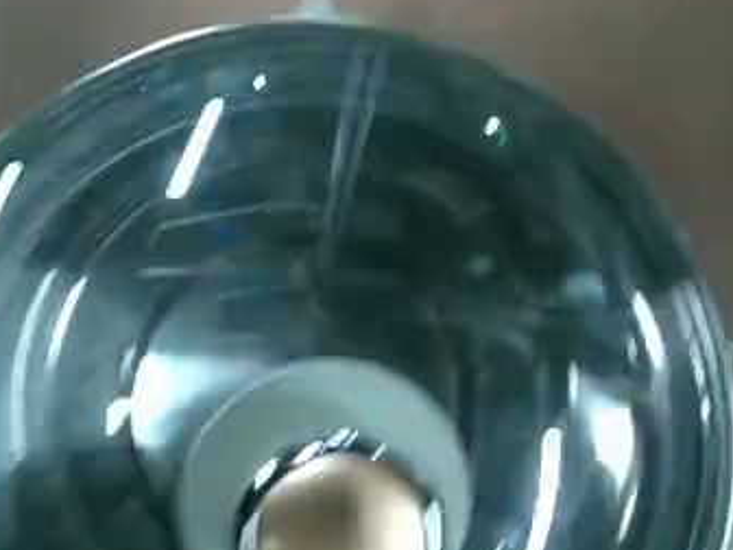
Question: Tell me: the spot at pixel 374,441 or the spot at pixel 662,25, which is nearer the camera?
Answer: the spot at pixel 374,441

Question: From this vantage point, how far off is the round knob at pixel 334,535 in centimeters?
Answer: about 17.6 centimeters

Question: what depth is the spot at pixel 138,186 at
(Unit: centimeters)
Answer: about 24.1 centimeters

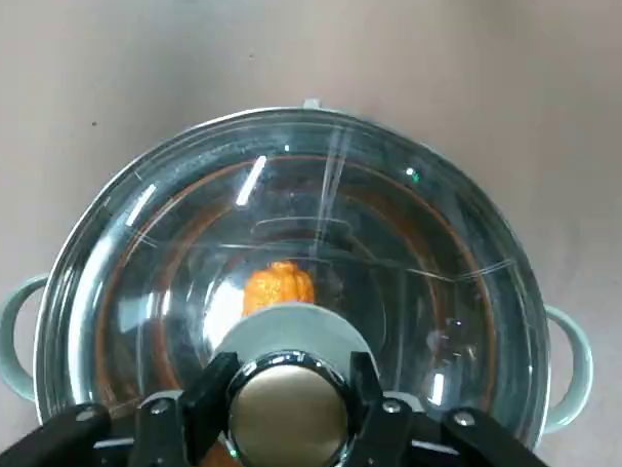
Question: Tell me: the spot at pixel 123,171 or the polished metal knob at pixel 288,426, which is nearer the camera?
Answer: the polished metal knob at pixel 288,426

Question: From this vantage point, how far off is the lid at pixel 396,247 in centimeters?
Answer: about 22.9 centimeters

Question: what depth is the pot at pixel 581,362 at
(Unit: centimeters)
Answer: about 19.7 centimeters

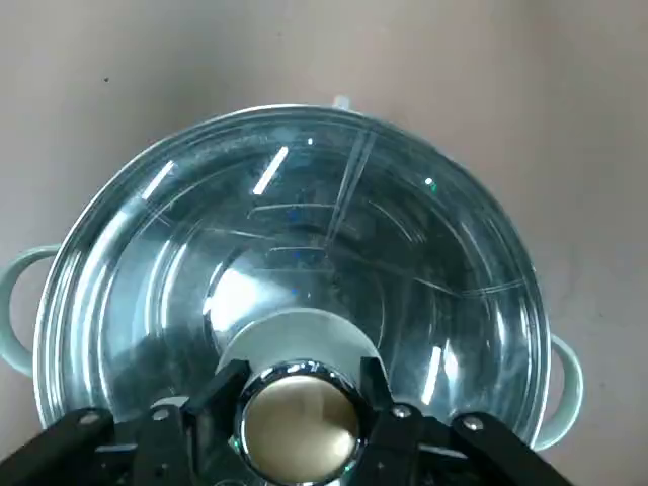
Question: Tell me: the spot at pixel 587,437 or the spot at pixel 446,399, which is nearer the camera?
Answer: the spot at pixel 446,399

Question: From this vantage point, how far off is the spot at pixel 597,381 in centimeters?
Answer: about 33.3 centimeters

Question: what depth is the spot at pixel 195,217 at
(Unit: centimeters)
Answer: about 21.3 centimeters

